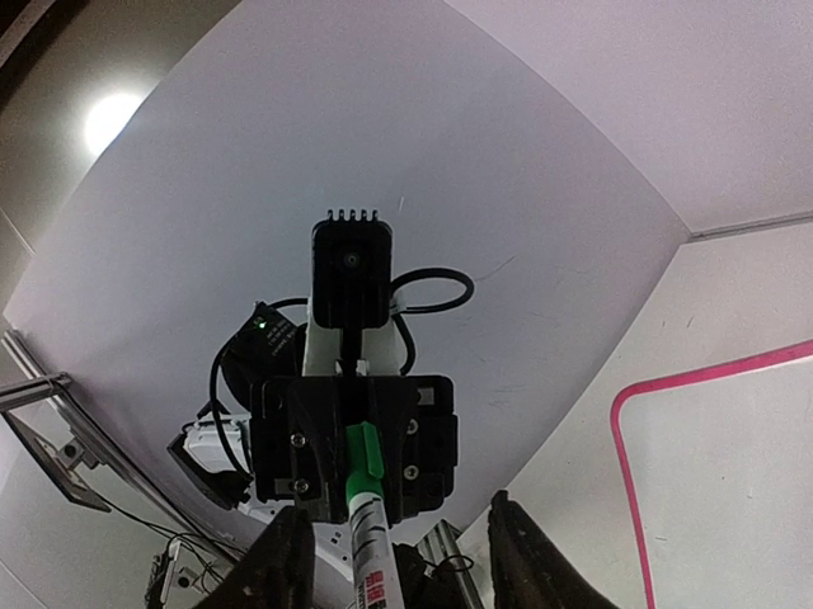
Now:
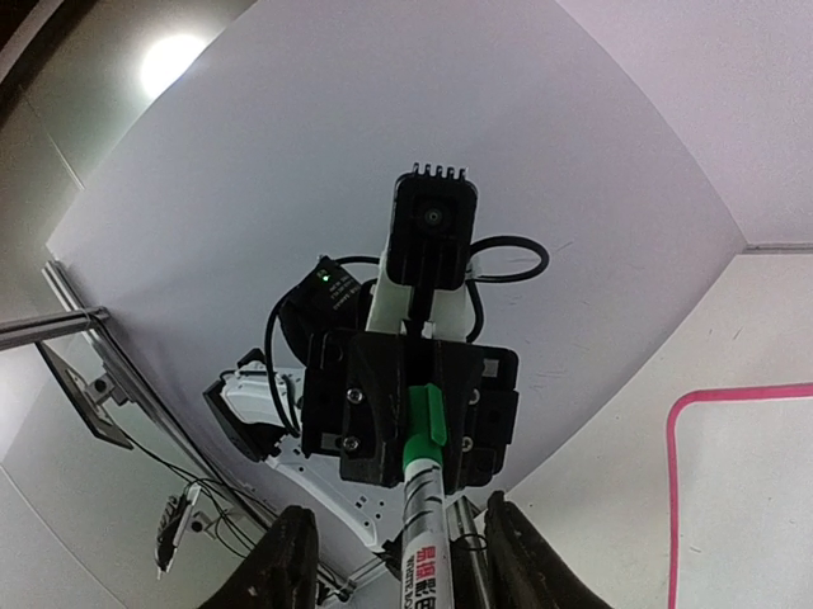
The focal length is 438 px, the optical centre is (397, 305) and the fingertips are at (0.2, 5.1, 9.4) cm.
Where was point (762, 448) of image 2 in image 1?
[707, 430]
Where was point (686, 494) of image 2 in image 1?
[642, 486]
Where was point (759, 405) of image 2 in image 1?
[697, 388]
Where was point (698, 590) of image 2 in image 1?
[671, 578]
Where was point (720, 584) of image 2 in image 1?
[692, 568]
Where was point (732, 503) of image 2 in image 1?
[687, 488]
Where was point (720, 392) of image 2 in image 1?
[658, 382]
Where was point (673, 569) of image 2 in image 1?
[644, 561]
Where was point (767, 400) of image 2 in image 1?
[705, 382]
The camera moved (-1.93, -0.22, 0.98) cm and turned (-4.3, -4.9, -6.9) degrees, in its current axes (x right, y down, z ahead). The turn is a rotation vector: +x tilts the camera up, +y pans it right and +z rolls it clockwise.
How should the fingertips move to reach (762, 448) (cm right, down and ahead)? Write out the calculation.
Match in image 1: (707, 430)
Lens distortion: too large to triangulate
Depth by eye ≈ 15.3 cm
Right of the camera ≈ 17.7 cm
Down from the camera ≈ 7.0 cm
From the fingertips = (right, down, depth) - fingertips = (17.7, 7.0, 15.3) - (0.2, 5.1, 9.4) = (17.5, 1.9, 5.9) cm
Would the fingertips close on that exact spot? no
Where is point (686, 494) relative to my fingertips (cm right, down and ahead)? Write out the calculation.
Match in image 1: (642, 486)
Lens distortion: too large to triangulate
Depth by eye ≈ 20.2 cm
Right of the camera ≈ 17.0 cm
Down from the camera ≈ 11.1 cm
From the fingertips = (right, down, depth) - fingertips = (17.0, 11.1, 20.2) - (0.2, 5.1, 9.4) = (16.8, 6.0, 10.8) cm
Would the fingertips close on that exact spot? no
